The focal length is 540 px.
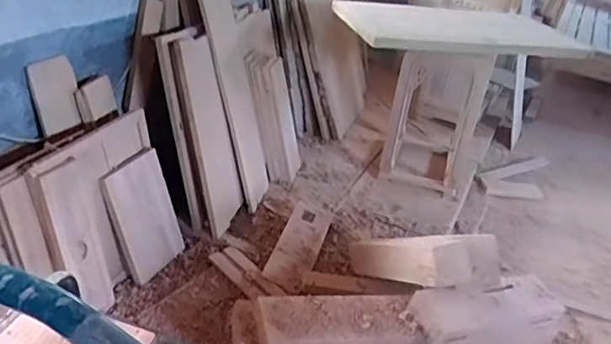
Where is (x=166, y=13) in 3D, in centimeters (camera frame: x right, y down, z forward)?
(-45.3, -51.3, 176.6)

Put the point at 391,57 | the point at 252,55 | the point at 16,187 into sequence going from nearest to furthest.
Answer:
1. the point at 16,187
2. the point at 252,55
3. the point at 391,57

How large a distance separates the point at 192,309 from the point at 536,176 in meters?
1.73

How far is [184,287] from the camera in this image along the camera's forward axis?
1711 mm

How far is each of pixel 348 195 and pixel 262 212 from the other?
0.37 meters

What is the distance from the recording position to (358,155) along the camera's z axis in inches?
95.97

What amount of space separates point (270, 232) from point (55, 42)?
37.02 inches

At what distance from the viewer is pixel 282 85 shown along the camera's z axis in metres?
2.15

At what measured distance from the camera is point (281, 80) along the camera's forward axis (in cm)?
213.4

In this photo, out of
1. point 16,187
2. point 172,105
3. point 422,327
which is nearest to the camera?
point 16,187

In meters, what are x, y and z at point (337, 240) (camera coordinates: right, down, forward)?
(0.119, 0.252, 1.998)

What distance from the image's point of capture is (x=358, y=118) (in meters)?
2.60

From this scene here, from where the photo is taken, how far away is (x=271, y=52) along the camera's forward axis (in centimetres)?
213.5

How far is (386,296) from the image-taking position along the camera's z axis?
1.63m

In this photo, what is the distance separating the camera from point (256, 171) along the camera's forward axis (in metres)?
2.07

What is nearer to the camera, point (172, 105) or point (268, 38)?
point (172, 105)

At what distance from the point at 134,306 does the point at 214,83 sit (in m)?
0.75

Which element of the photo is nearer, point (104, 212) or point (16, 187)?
point (16, 187)

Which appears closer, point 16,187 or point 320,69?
point 16,187

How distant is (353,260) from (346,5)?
89.4cm

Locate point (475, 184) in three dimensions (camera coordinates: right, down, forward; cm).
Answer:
(76.3, 5.5, 243.4)

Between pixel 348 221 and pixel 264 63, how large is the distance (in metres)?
0.68

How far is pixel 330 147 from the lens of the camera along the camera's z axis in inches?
95.68
